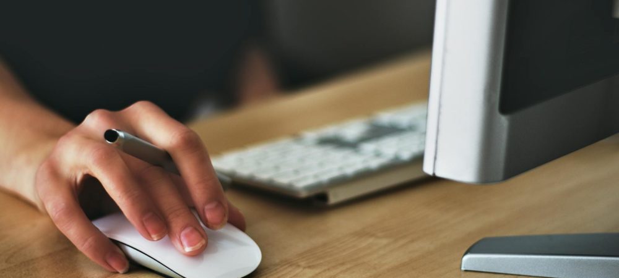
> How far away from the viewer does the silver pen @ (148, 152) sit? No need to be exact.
90 cm.
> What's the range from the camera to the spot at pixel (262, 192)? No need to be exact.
108 cm.
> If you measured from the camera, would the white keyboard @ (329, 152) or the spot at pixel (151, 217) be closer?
The spot at pixel (151, 217).
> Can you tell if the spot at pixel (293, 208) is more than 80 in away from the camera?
No.
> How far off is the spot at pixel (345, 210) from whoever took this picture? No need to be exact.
102 cm.
